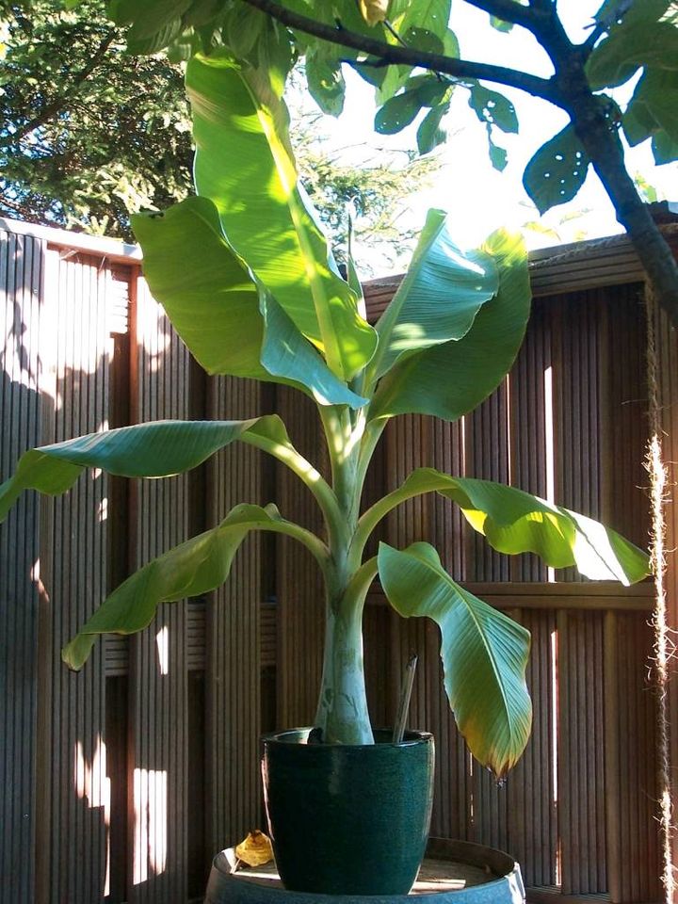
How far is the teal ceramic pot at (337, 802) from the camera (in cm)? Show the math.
Edge pixels: (264, 807), (432, 807)
True size ≈ 27.9 cm
Size in the image = 432 - 264 = 168 px
Focal length ≈ 1060 px
Depth = focal length * true size / size in the image = 1060 * 27.9 / 168 = 176.0 cm
